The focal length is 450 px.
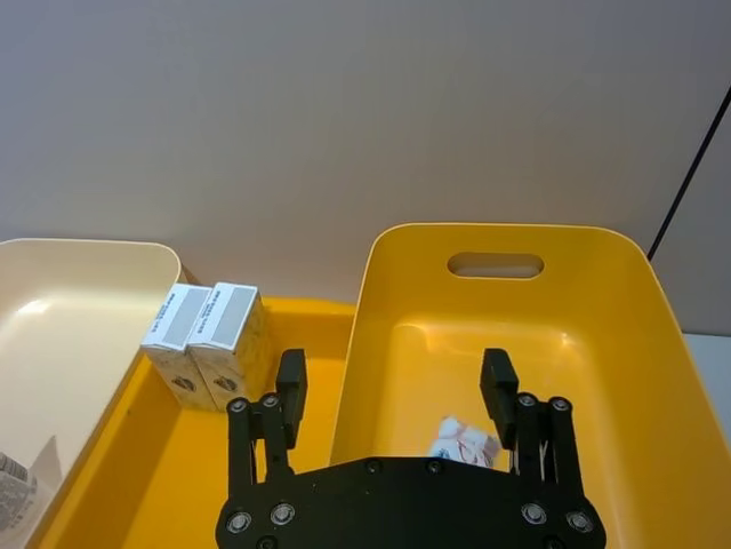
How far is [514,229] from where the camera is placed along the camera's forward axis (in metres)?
0.36

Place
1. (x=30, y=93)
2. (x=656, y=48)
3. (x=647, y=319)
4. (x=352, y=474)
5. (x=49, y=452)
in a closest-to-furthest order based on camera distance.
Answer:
(x=352, y=474) < (x=656, y=48) < (x=647, y=319) < (x=30, y=93) < (x=49, y=452)

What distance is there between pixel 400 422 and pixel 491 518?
27.5 centimetres

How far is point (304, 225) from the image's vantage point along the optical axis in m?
0.39

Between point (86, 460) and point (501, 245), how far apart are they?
341 mm

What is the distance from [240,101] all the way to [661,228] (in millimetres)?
326

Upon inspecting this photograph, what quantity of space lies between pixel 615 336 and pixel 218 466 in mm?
333

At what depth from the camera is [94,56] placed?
309 millimetres

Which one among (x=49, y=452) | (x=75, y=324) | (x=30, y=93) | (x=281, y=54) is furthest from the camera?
(x=75, y=324)

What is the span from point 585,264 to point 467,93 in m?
0.18

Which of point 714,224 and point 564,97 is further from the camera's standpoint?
point 714,224

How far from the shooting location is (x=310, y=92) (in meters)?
0.30

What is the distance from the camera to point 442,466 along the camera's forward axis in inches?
4.74

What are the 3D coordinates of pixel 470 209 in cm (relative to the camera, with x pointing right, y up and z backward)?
(8.1, 5.1, -35.3)

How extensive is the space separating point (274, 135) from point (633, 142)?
0.811 feet

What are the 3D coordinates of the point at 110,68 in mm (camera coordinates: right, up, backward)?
(-181, 145, -313)

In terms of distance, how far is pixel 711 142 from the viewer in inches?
11.14

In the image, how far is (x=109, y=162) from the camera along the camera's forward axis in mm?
377

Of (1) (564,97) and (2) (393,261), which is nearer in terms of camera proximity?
(1) (564,97)

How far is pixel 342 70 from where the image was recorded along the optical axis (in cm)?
28.8

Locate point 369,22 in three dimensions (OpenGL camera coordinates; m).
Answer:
(0.001, 0.150, -0.265)

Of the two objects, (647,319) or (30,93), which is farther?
(30,93)

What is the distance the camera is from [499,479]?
0.384 ft
